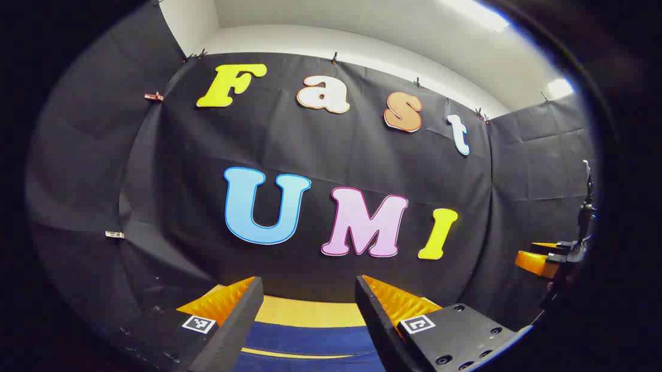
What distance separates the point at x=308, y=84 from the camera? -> 70.7 cm
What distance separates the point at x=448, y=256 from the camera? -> 76.6 cm
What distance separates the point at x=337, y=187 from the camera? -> 69.4 cm
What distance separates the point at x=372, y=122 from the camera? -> 73.7 cm
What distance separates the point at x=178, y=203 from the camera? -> 58.3 cm
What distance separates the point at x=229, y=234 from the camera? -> 62.4 cm
